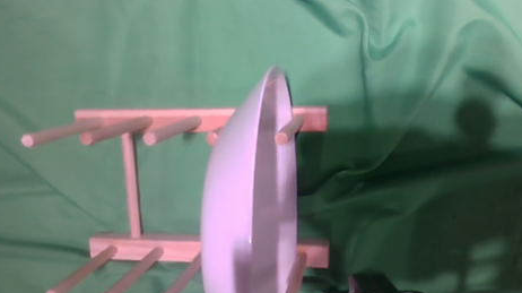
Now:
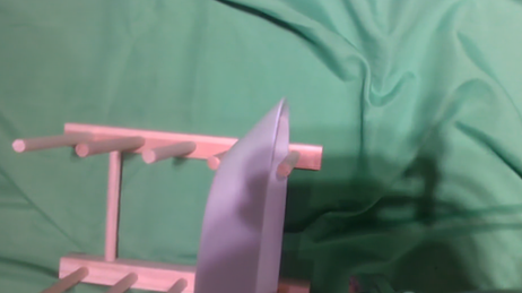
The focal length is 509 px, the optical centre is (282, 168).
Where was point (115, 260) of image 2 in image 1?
[141, 236]
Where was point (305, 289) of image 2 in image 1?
[324, 248]
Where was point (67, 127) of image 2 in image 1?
[77, 114]
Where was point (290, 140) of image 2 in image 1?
[293, 105]
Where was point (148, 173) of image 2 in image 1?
[161, 151]
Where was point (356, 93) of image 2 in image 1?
[355, 48]
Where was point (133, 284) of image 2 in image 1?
[160, 257]
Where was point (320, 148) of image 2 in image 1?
[324, 109]
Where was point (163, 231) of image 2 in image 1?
[181, 205]
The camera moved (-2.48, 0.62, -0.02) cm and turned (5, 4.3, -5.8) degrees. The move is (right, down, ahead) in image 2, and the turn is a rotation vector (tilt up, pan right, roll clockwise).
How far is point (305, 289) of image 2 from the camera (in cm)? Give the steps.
Same point in image 1: (324, 248)
Lens distortion: small
With the camera's turn undone = (324, 248) rotated by (-5, -4.3, 5.8) degrees = (275, 296)
Disparity in x = 275 - 305 = -30 px
Pixels from centre = 275 - 282 = -7 px
Depth = (focal length · move right - pixels from centre · move ahead) / disparity = (509 · (-2.48) - (-7) · (-0.02)) / (-30) = (-1262.32 - 0.14) / (-30) = -1262.46 / (-30) = 42.1 cm
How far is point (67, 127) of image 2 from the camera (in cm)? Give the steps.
Same point in image 1: (77, 114)
Lens distortion: small
With the camera's turn undone = (77, 114) rotated by (-5, -4.3, 5.8) degrees = (37, 135)
Disparity in x = 37 - 67 = -30 px
Pixels from centre = 37 - 282 = -245 px
Depth = (focal length · move right - pixels from centre · move ahead) / disparity = (509 · (-2.48) - (-245) · (-0.02)) / (-30) = (-1262.32 - 4.9) / (-30) = -1267.22 / (-30) = 42.2 cm
